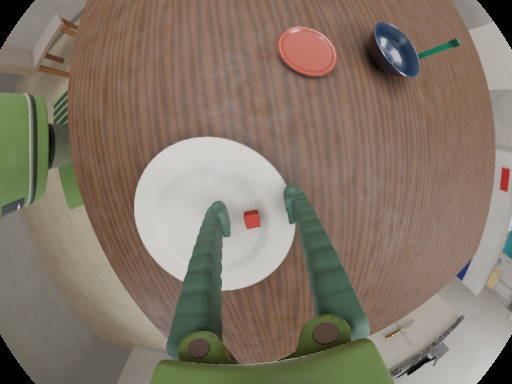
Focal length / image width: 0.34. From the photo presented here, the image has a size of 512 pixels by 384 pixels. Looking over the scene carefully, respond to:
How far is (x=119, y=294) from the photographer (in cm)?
129.8

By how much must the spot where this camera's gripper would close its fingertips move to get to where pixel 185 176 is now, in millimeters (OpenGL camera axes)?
(-102, 45, -8)

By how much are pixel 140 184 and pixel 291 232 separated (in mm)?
243

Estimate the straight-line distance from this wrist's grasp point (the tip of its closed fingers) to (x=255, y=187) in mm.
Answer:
29

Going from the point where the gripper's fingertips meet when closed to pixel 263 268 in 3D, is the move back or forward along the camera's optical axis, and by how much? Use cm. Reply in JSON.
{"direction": "forward", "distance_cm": 4.0}

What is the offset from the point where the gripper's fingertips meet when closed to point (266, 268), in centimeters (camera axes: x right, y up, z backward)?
(1.7, -10.4, -3.9)

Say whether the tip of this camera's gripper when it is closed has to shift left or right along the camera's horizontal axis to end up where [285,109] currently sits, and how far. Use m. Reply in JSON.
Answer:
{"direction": "right", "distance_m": 0.041}

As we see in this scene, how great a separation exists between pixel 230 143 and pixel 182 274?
0.239m

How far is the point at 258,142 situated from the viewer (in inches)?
9.41

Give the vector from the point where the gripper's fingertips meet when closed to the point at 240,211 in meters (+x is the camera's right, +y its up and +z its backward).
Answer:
(-0.023, -0.007, -0.026)

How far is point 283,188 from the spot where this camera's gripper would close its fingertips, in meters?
0.046

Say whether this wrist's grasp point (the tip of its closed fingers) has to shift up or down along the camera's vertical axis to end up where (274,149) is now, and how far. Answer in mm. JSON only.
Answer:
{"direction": "up", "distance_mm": 82}

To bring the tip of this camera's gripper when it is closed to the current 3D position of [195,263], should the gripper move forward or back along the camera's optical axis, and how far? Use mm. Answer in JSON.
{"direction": "back", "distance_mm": 125}

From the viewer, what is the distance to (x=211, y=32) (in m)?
0.191

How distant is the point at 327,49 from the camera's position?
19.7 centimetres

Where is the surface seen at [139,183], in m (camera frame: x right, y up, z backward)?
(-0.179, 0.013, -0.230)

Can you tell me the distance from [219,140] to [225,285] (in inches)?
9.49

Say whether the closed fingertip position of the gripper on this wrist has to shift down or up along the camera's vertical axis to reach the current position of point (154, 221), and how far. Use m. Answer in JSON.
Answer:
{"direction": "down", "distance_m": 0.025}

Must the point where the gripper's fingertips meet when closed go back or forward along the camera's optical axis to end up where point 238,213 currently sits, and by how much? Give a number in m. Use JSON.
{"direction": "forward", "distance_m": 0.027}

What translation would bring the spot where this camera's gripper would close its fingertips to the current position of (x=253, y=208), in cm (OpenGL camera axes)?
(-0.4, -0.2, -2.5)
